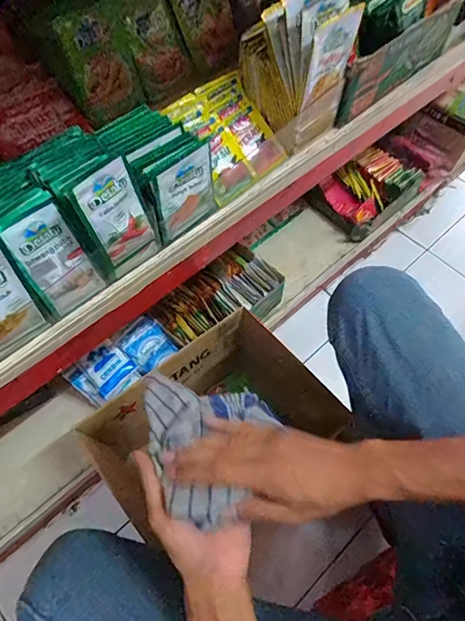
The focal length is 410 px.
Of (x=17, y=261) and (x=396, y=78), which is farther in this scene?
(x=396, y=78)

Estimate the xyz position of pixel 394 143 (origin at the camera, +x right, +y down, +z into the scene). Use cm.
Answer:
(42.3, -43.4, 108.2)

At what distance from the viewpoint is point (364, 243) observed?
3.250 ft

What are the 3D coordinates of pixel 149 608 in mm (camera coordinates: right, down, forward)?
(-78, 278, 379)

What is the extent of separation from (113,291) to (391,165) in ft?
2.771

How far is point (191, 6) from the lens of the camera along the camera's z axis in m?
0.589

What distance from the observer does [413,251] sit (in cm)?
109.9

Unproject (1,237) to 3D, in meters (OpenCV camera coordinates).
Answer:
(-0.204, -0.065, 0.364)

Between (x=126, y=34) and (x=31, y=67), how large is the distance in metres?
0.131

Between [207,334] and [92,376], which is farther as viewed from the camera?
[92,376]

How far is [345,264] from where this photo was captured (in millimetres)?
991

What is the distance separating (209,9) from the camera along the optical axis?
604mm

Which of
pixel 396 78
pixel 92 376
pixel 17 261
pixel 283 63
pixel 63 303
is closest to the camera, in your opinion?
pixel 17 261

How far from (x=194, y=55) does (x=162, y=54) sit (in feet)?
0.164

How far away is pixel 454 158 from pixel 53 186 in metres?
1.040

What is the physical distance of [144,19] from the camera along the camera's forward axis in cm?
55.9

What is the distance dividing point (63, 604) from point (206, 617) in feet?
0.507

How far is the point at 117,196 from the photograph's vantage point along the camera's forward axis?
1.241 ft

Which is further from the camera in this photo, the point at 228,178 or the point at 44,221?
the point at 228,178

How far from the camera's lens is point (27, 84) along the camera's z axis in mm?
527

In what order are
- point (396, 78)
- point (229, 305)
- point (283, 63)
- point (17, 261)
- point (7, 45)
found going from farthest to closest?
point (229, 305), point (396, 78), point (7, 45), point (283, 63), point (17, 261)

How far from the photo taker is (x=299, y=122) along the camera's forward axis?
507 millimetres

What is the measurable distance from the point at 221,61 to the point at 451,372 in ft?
1.796
